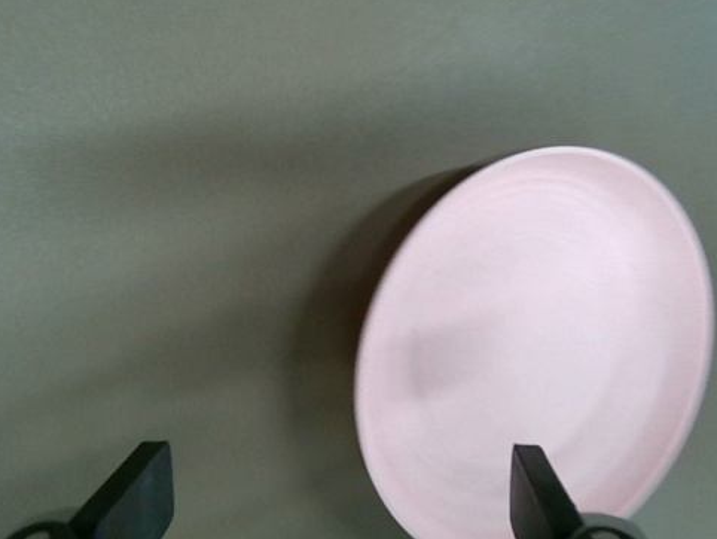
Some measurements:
Depth-wise, which is further back, the surface at <542, 410> or the surface at <391, 410>? Answer: The surface at <542, 410>.
Depth-wise, which is further back, the pink plate at pixel <536, 352> or the surface at <325, 264>? Answer: The pink plate at pixel <536, 352>.
Depth-wise, which is further back, the surface at <549, 21> or the surface at <149, 109>? Answer: The surface at <549, 21>.
Could you estimate how far the surface at <640, 6> is from the camera? Answer: Approx. 11.1 inches.
If I drew a straight line from the surface at <325, 264> to the pink plate at pixel <536, 352>, how long would it be? Answer: Approx. 4.8 inches.
